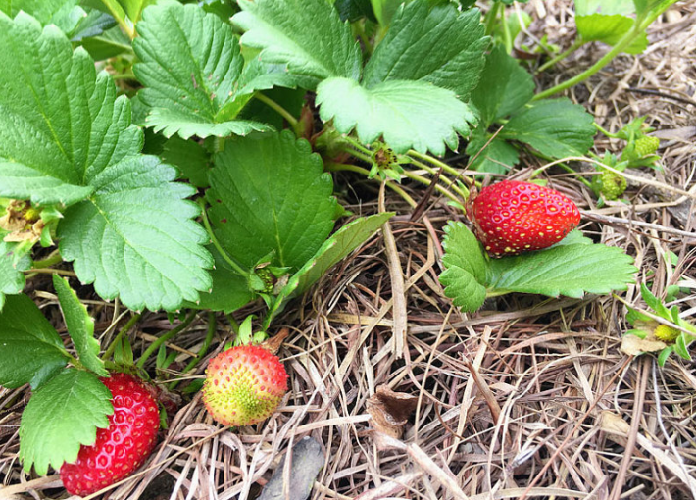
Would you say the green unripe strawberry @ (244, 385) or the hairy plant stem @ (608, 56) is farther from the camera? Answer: The hairy plant stem
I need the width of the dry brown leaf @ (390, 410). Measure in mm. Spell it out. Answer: Seventeen millimetres
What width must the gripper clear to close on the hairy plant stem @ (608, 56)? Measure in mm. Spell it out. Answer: Three millimetres
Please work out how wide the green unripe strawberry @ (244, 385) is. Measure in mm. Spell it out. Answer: Twenty-four millimetres
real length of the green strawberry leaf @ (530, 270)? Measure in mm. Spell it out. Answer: Sixty-two millimetres
